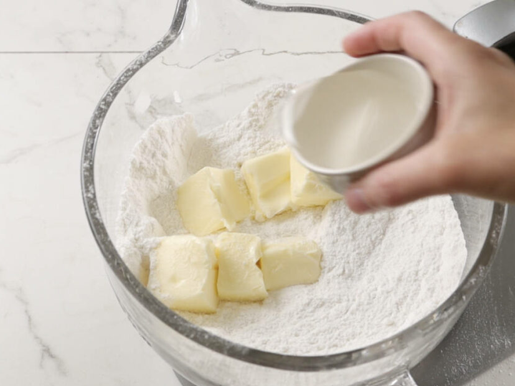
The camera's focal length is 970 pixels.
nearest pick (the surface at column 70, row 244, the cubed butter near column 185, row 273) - the cubed butter near column 185, row 273
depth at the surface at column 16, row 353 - 20.9 inches
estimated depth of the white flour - 19.4 inches
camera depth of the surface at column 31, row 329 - 21.2 inches
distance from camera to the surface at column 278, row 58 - 21.8 inches
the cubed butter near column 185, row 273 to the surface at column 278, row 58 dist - 6.2 inches
